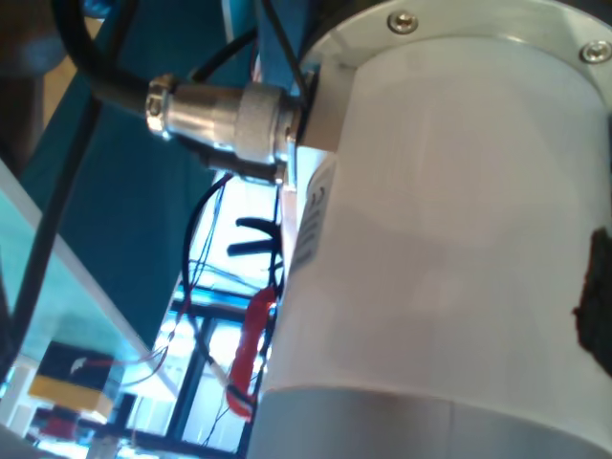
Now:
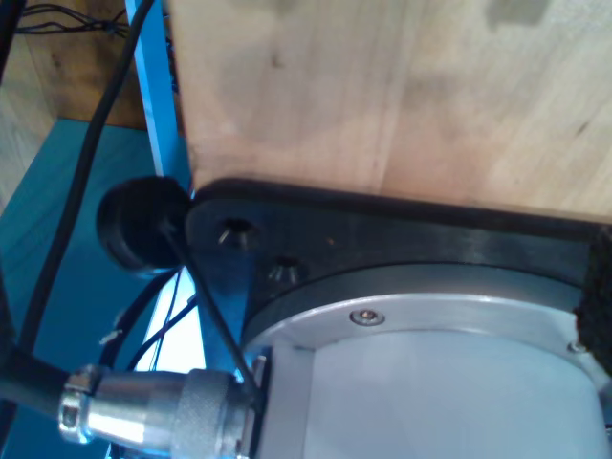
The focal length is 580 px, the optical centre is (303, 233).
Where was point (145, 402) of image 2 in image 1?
[213, 103]
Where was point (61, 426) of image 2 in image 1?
[148, 119]
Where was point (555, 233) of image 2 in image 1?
out of view
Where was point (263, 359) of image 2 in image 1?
[312, 73]
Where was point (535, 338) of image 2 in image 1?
[551, 44]
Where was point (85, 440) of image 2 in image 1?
[167, 136]
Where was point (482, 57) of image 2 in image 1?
out of view
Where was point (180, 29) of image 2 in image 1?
out of view
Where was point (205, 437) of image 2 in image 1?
[261, 130]
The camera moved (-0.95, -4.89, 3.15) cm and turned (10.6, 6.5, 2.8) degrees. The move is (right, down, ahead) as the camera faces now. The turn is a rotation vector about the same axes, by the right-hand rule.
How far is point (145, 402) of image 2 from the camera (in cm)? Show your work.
In image 1: (213, 103)
Lens distortion: small
With the camera's turn undone = (213, 103) rotated by (-10.6, -6.5, -2.8) degrees = (143, 217)
Parallax in y = 217 - 402 = -185 px
Pixels from centre = 217 - 233 = -16 px
Depth = (focal length * move down - pixels from centre * move ahead) / parallax = (580 * (-4.89) - (-16) * 3.15) / (-185) = (-2836.2 - (-50.4)) / (-185) = -2785.8 / (-185) = 15.1 cm
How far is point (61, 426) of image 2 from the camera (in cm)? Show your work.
In image 1: (148, 119)
Lens distortion: small
With the camera's turn undone = (148, 119) rotated by (-10.6, -6.5, -2.8) degrees = (75, 235)
Parallax in y = 235 - 426 = -191 px
Pixels from centre = 235 - 233 = 2 px
Depth = (focal length * move down - pixels from centre * move ahead) / parallax = (580 * (-4.89) - 2 * 3.15) / (-191) = (-2836.2 - 6.3) / (-191) = -2842.5 / (-191) = 14.9 cm
